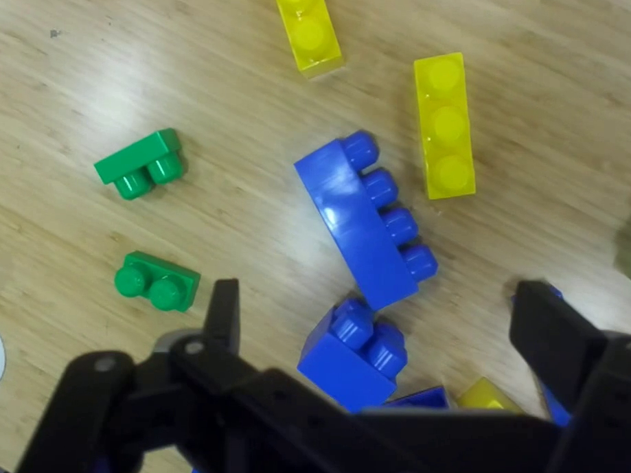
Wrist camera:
Find the real distance, not the image one, between the spot at pixel (4, 11) and the spot at pixel (479, 33).
[1] 1424 millimeters
[2] 382 millimeters
[3] 737 millimeters
[2]
Using depth, how far is the spot at pixel (408, 423) from the spot at pixel (54, 401)?
[1] 45 millimeters
[2] 67 millimeters
[2]
Of the two, the spot at pixel (54, 401) and the spot at pixel (461, 388), which is closest to the camera?
[1] the spot at pixel (461, 388)
[2] the spot at pixel (54, 401)
[2]
Looking from the camera, how much further away is the spot at pixel (4, 11) than the spot at pixel (408, 423)?
[1] 63 millimeters
[2] 183 millimeters
[3] 107 millimeters
[4] 313 millimeters
[4]
